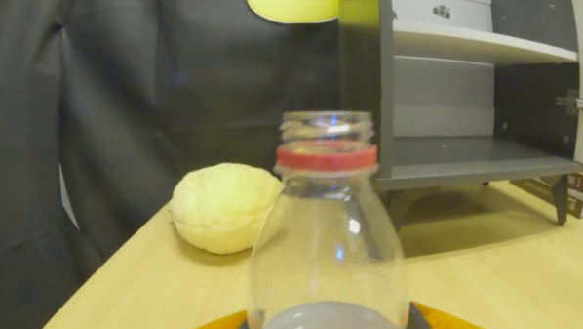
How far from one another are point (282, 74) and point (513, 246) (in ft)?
2.070

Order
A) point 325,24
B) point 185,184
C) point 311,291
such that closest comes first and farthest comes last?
point 311,291
point 185,184
point 325,24

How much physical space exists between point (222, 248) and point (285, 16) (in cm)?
60.5

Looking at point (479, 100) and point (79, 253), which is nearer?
point (479, 100)

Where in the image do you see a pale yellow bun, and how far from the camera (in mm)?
(223, 206), 391 mm

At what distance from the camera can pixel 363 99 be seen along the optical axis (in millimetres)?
447

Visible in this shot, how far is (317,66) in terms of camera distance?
705mm

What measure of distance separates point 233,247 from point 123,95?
56.4 centimetres

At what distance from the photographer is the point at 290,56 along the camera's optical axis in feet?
2.306

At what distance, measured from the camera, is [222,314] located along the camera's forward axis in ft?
1.000

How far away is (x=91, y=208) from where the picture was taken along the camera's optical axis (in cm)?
75.5

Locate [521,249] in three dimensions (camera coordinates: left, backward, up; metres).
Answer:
(-0.343, -0.364, -0.151)

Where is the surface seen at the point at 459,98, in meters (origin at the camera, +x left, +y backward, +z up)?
(-0.354, -0.580, 0.162)

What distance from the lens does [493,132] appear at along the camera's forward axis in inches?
23.69

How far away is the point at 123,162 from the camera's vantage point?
28.94 inches

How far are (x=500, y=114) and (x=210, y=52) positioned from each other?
2.290ft

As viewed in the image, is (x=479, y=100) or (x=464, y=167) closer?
(x=464, y=167)

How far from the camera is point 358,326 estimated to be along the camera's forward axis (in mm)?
95

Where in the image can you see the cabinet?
[361,19]
